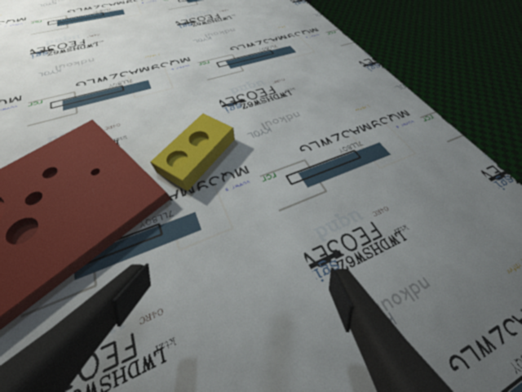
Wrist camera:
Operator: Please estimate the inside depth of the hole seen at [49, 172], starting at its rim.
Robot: Around 0.5 cm.
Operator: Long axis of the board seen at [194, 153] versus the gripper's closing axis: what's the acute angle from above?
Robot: Around 59°.
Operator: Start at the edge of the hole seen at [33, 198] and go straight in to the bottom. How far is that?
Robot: Around 0.8 cm.
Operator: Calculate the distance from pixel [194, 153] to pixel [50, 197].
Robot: Around 11.0 cm.
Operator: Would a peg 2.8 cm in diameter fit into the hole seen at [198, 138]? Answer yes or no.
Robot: No.
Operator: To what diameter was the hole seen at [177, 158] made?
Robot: Around 1.7 cm.
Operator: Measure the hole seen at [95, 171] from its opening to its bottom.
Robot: Around 0.5 cm.
